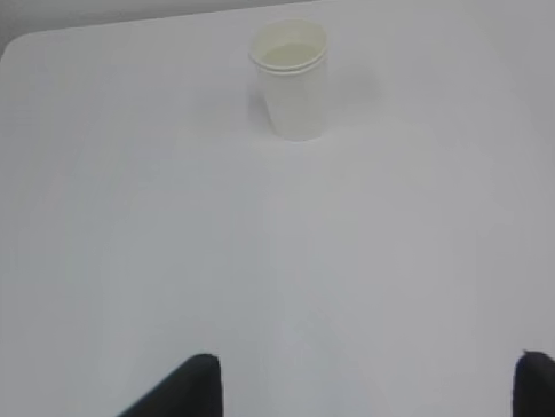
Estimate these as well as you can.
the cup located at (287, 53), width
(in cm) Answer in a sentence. Side to side, the width of the cup located at (287, 53) is about 5.8 cm.
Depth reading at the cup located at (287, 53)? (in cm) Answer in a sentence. From the lens, the cup located at (287, 53) is about 50.1 cm away.
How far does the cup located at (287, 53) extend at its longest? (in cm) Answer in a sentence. Measured along its longest side, the cup located at (287, 53) is about 10.4 cm.
